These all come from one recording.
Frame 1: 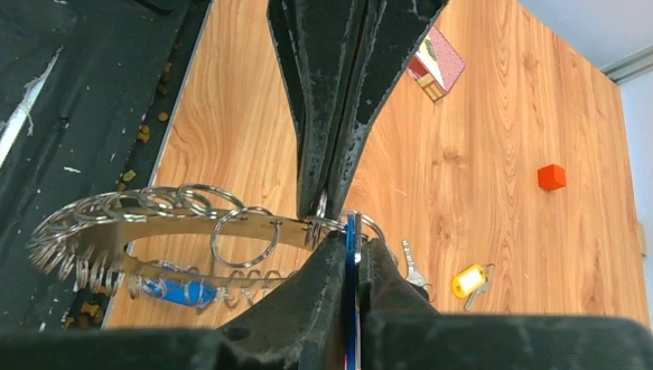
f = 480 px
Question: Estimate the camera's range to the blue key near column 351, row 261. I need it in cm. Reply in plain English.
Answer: It's 12.0 centimeters away.

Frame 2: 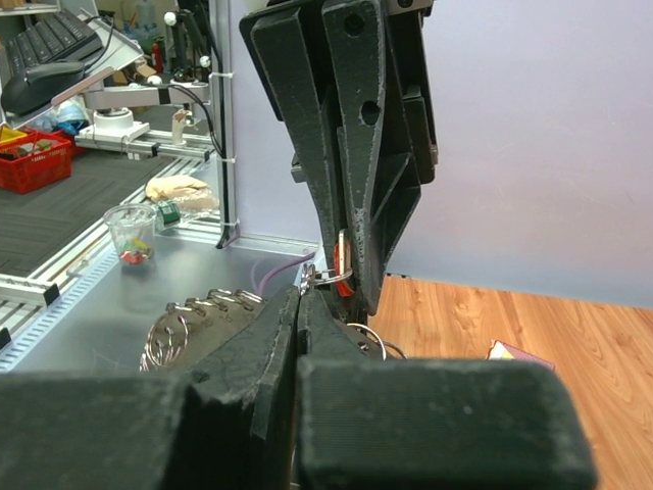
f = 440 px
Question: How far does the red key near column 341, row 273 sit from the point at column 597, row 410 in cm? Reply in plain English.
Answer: It comes to 61.5 centimeters.

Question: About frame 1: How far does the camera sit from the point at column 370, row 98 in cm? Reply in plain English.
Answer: About 13.2 centimeters from the camera.

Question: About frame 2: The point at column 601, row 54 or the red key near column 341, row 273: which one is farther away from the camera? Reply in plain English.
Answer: The point at column 601, row 54 is further.

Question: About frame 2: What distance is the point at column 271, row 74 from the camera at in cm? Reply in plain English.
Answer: Close to 17.7 centimeters.

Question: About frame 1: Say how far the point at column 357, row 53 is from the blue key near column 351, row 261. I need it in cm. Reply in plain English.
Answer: 5.4 centimeters

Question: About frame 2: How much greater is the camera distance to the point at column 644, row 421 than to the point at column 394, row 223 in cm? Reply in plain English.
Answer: 38.5 centimeters, approximately.

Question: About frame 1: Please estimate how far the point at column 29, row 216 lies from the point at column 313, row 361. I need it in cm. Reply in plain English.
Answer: Straight line: 29.0 centimeters.

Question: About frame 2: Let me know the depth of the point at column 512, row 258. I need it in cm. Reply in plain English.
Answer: Roughly 87.4 centimeters from the viewpoint.

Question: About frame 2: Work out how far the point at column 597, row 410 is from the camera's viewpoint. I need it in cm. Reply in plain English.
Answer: Approximately 61.1 centimeters.

